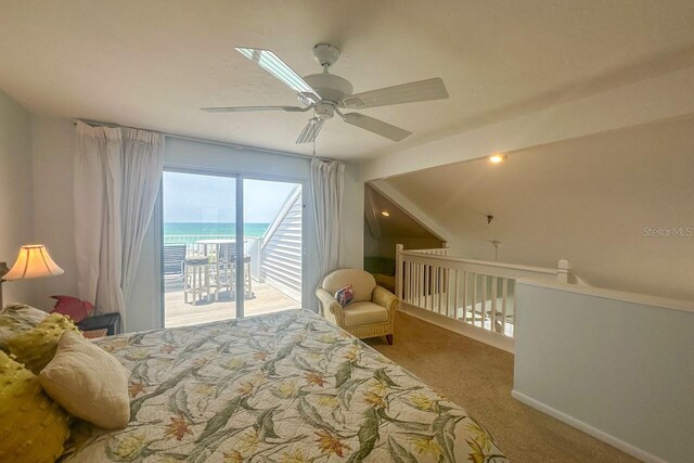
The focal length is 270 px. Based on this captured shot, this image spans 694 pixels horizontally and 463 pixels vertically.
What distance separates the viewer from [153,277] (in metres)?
2.97

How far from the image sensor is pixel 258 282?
379 cm

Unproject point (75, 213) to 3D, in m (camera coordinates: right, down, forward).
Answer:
(-2.55, -0.17, 2.57)

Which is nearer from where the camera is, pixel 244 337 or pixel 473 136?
pixel 244 337

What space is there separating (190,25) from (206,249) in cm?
254

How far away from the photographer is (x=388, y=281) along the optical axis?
211 inches

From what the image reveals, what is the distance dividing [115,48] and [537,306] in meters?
3.27

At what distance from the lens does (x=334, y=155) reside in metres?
3.74

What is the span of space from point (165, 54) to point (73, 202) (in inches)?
80.9

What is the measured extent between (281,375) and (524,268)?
107 inches

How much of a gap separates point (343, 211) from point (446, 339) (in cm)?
218

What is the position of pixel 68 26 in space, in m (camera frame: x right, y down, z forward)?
(-1.36, -1.00, 1.34)

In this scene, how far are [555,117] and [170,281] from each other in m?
4.03

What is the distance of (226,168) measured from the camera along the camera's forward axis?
329 centimetres

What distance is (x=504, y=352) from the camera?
9.87 ft

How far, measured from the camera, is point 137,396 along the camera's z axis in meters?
1.23

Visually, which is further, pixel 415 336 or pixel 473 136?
pixel 415 336

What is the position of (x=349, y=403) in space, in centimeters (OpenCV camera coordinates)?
(1, 75, 119)

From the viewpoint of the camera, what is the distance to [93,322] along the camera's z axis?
244 centimetres

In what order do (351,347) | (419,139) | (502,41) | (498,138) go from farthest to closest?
(419,139)
(498,138)
(351,347)
(502,41)

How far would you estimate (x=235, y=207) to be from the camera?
3461 millimetres

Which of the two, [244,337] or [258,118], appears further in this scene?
[258,118]

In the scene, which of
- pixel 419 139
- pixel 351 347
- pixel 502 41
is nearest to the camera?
pixel 502 41
